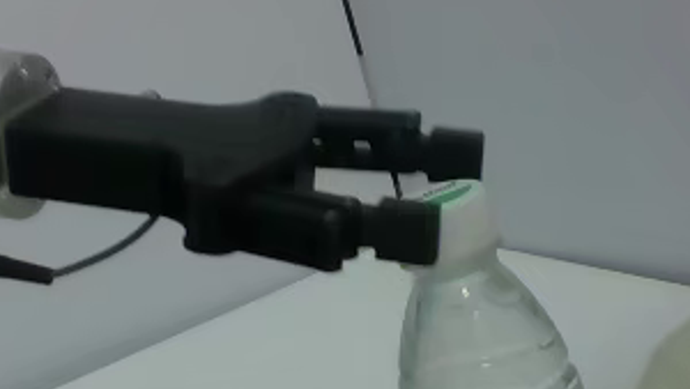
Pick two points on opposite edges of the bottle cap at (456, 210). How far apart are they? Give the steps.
True size: about 2.6 cm
Edges: (449, 181), (469, 262)
Size in pixels = sqrt((469 - 449)^2 + (262 - 181)^2) = 83 px
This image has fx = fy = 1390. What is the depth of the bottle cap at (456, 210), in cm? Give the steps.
Depth = focal length * true size / size in pixels = 1390 * 2.6 / 83 = 43.5 cm
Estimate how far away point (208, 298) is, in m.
1.017
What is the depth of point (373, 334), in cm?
88.0
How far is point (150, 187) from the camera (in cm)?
43.1
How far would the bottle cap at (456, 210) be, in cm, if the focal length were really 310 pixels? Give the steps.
Depth = focal length * true size / size in pixels = 310 * 2.6 / 83 = 9.7 cm
